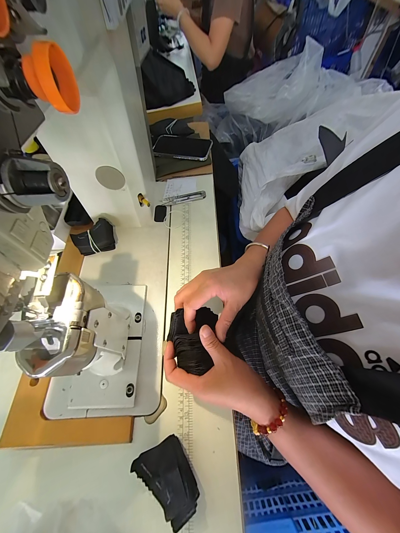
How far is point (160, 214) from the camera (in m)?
0.48
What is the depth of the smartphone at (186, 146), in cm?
55.2
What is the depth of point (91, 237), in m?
0.39
